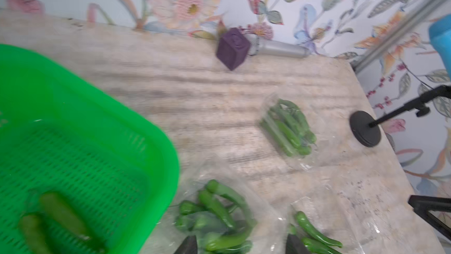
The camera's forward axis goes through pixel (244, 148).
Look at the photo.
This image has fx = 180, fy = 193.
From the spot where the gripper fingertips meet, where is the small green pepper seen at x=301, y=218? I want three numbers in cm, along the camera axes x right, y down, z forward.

[11.1, 7.6, 23.5]

